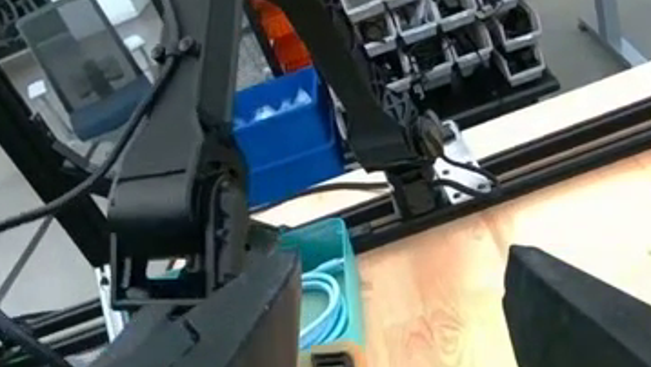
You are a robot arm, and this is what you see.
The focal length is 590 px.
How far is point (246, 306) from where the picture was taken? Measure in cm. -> It's about 8.0cm away.
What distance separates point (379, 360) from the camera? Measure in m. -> Roughly 0.570m.
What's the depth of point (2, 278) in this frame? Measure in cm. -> I'd say 284.1cm.
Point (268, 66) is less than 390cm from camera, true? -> Yes
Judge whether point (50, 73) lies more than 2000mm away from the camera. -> Yes
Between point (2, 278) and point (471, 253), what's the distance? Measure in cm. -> My estimate is 280.1cm.
